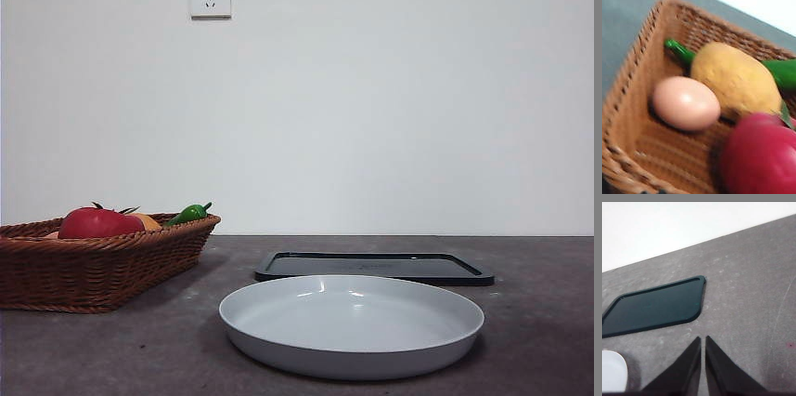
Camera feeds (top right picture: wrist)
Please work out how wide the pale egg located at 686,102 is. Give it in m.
0.043 m

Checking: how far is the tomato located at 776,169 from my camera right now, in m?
0.246 m

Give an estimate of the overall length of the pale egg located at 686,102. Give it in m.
0.061 m

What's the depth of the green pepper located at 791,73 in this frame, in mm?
395 mm

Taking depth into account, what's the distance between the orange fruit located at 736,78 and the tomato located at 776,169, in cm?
11.6 cm

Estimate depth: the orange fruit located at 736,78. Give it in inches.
13.5 in

